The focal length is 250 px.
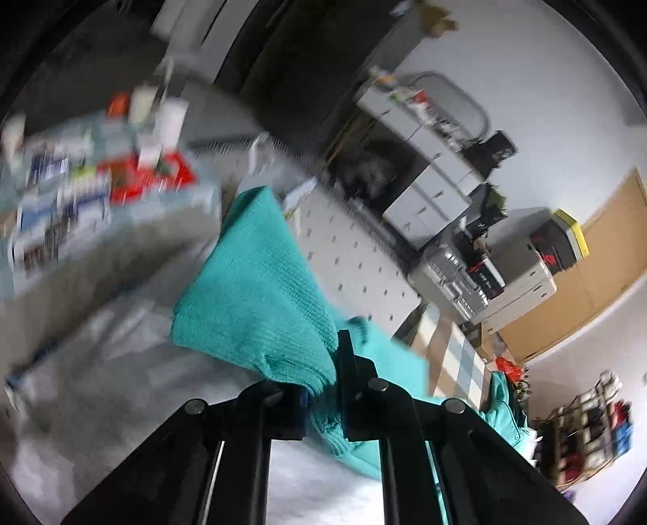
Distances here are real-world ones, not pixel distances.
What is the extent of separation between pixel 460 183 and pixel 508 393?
110.0cm

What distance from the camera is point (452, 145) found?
1094mm

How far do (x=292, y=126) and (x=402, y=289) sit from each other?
1226 mm

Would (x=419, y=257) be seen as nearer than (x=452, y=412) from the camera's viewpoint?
No

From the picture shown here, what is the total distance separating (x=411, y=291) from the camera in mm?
1327

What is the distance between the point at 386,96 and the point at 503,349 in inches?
85.12

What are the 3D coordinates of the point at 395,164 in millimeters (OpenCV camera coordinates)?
(467, -729, 1456)

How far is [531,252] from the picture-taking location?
1154mm

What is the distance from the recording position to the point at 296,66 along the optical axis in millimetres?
1163

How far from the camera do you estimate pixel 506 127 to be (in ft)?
3.569

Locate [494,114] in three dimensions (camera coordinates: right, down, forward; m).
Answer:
(1.136, -1.075, 1.086)

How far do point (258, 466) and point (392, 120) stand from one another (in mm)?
1455

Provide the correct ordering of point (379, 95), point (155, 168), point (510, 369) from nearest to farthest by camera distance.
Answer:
point (155, 168), point (379, 95), point (510, 369)

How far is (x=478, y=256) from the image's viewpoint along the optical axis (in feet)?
3.726

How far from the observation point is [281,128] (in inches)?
56.82

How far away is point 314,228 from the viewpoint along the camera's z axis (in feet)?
3.854

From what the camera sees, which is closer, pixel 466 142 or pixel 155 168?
pixel 155 168
